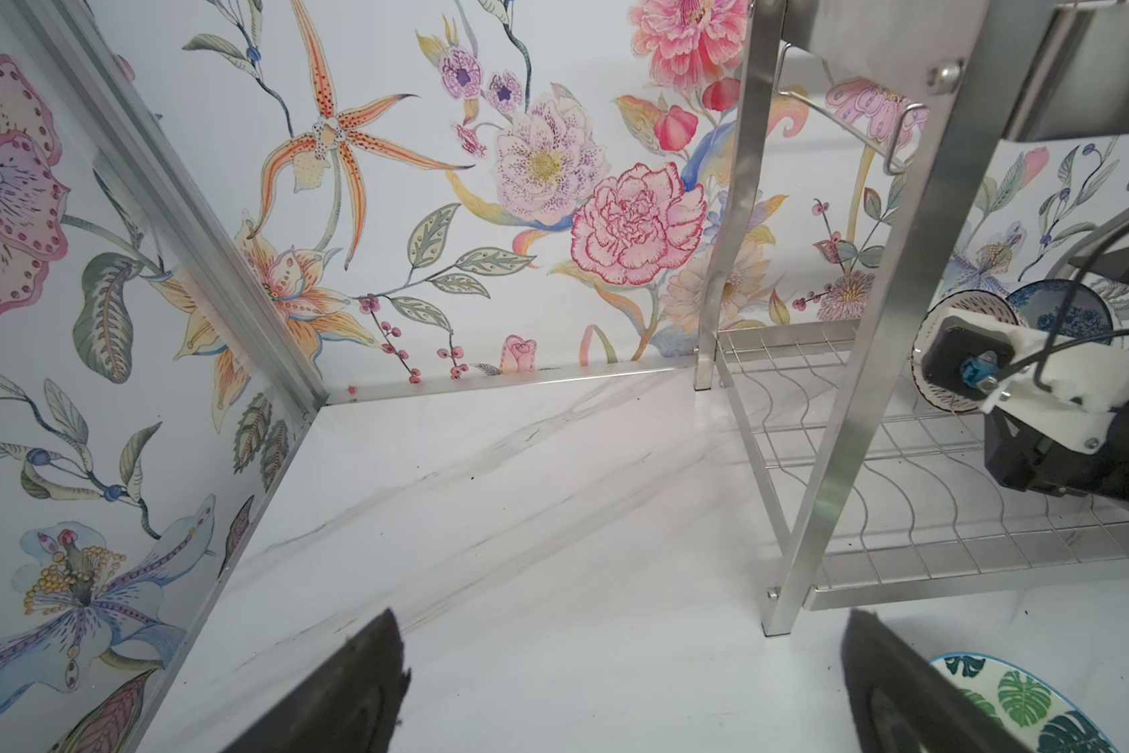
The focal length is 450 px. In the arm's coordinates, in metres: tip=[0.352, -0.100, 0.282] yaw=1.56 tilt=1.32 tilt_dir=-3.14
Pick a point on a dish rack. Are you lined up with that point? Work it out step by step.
Dish rack: pixel (974, 63)
Where the gripper would land, going straight down: below the image
Offset right in the image ≈ 0.101 m
Offset up in the image ≈ 0.107 m
Image right, in the arm's axes = (cos(yaw), sin(yaw)) = (cos(1.56), sin(1.56)) = (0.011, 1.000)
Image up, in the arm's axes = (-sin(yaw), cos(yaw)) = (-1.000, 0.011)
Move = offset right × image right + offset up × image up = 0.101 × (0.011, 1.000) + 0.107 × (-1.000, 0.011) = (-0.106, 0.102) m
Target = tip + move = (0.352, -0.100) + (-0.106, 0.102) = (0.246, 0.002) m
Distance to move = √((-0.106)² + 0.102²) = 0.147 m
Lined up (within 0.02 m)? 0.147 ≥ 0.02, so no
